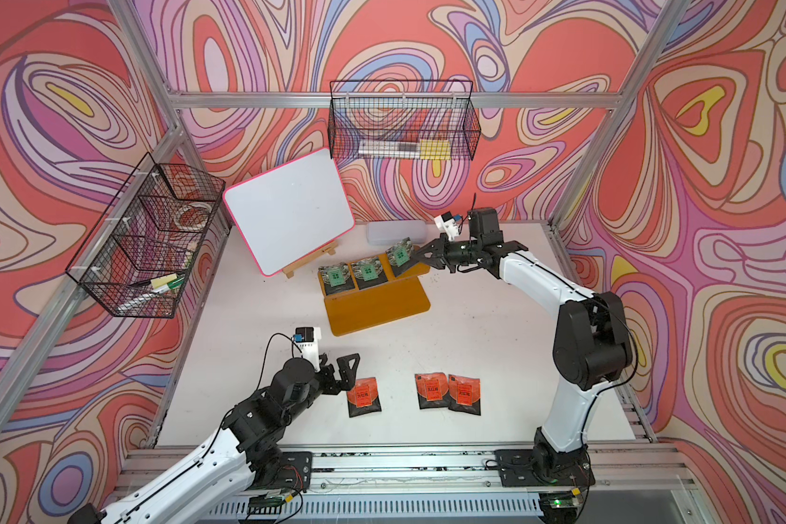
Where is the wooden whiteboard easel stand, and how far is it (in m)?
(329, 249), 1.100 m
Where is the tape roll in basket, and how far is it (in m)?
(205, 207), 0.892 m
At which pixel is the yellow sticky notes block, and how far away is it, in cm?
(441, 147), 92.9 cm
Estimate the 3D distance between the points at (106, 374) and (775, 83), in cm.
134.6
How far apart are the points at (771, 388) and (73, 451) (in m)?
1.233
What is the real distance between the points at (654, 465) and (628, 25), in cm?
100.0
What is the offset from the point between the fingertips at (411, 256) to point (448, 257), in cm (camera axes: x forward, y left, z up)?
-7.0, -8.0, -0.3
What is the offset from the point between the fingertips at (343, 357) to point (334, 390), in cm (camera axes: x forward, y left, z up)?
-10.1, 0.9, -3.8
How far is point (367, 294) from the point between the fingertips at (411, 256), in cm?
14.8
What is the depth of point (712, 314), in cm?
68.3
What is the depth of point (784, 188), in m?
0.565
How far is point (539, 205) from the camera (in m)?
1.219
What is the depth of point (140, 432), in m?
0.815
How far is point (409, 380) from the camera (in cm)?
87.5
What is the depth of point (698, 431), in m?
0.717
